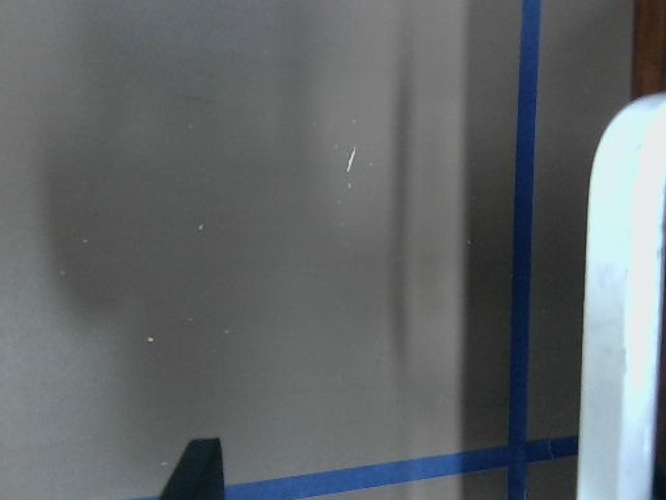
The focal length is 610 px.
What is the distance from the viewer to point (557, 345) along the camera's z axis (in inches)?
11.49

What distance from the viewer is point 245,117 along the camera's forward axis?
23.7 centimetres

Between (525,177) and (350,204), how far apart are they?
8.6 cm

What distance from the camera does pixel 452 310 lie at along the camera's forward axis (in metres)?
0.272

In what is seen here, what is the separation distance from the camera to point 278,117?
0.789 ft

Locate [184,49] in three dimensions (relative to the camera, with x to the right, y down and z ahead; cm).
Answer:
(-5.6, -7.5, 22.7)

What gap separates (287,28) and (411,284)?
4.64 inches

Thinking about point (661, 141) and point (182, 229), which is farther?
point (182, 229)

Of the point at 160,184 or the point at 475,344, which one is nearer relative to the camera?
the point at 160,184

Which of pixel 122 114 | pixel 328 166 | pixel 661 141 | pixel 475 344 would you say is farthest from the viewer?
pixel 475 344

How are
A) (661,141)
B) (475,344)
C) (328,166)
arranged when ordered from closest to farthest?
(661,141) → (328,166) → (475,344)

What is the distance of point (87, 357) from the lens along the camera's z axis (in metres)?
0.229

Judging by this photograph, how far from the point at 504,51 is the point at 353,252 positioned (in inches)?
4.46

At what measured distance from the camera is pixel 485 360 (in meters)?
0.280

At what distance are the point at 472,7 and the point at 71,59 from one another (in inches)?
6.47

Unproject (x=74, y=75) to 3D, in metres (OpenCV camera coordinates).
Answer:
(-0.092, -0.062, 0.217)

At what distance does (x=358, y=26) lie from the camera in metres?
0.246

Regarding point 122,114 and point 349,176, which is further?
point 349,176

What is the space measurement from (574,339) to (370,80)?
0.523 feet

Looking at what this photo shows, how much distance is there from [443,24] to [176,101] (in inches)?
4.63

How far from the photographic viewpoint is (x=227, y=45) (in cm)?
23.2

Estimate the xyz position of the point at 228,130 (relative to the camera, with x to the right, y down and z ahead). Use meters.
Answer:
(-0.040, -0.046, 0.235)

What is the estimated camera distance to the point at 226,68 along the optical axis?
233 mm
